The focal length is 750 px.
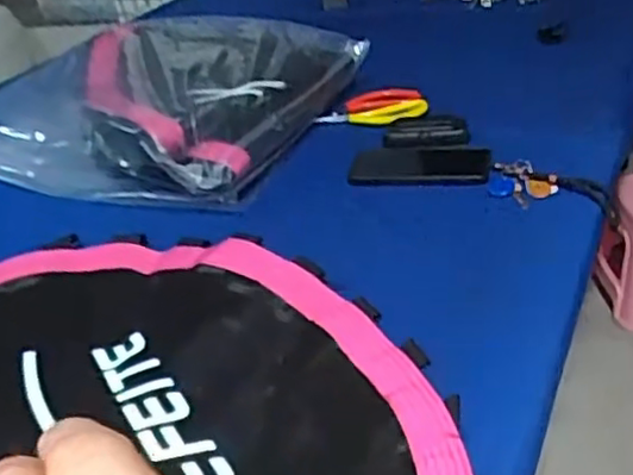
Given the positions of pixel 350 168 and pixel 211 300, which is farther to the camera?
pixel 350 168

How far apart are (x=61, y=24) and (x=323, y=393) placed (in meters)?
2.270

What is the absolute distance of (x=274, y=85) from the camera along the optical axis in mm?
1020

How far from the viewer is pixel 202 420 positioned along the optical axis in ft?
1.970

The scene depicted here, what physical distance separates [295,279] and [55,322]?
8.76 inches

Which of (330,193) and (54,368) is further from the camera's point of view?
(330,193)

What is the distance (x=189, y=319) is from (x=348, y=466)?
0.754 ft

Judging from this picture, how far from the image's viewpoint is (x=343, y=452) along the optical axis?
55.1 centimetres

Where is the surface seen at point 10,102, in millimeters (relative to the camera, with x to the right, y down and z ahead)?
(-366, -160, 1043)

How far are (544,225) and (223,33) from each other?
1.749ft

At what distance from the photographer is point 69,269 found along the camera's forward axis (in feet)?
2.720

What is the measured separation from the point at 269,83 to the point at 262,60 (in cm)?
9.2

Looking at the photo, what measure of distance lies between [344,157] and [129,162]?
0.842 ft

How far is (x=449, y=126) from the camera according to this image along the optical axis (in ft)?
3.339

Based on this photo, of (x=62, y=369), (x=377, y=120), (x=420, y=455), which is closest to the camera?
(x=420, y=455)

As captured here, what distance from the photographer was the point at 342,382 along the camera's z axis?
2.030ft

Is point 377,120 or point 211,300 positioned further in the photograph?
point 377,120

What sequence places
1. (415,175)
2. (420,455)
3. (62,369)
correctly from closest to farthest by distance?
(420,455)
(62,369)
(415,175)

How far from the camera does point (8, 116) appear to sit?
40.36 inches

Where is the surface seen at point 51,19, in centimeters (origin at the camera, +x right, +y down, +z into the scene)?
(-77.5, -65.1, 257.7)

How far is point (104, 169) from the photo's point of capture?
95.8 centimetres

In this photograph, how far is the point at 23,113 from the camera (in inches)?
40.78

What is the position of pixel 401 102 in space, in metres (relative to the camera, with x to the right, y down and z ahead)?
(0.127, -0.189, 1.086)
